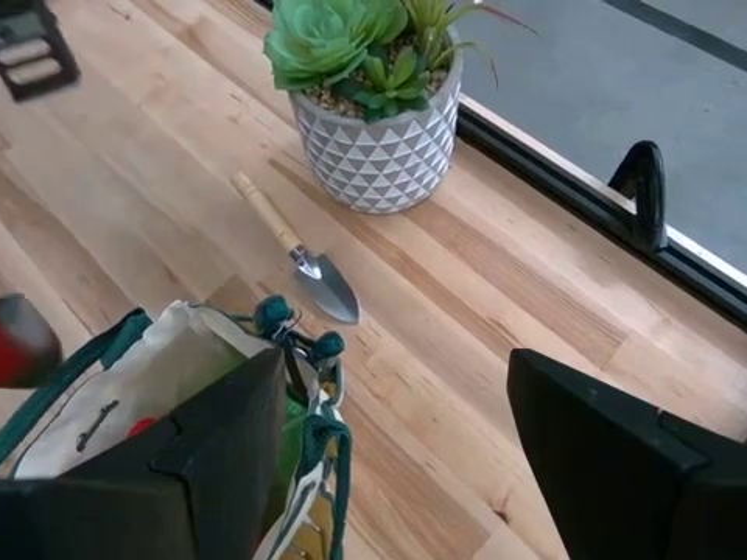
Query: Which sideways direction is toward the small metal trowel near x=305, y=269 for the gripper, left or right?
Result: Left
Query: Is it more than 0.51m in a straight line from the gripper's fingertips to the white patterned pot near x=372, y=109? True or false?
Result: False
Query: Relative to the small metal trowel near x=305, y=269, is the white patterned pot near x=372, y=109 up or down in the image?
Result: Up
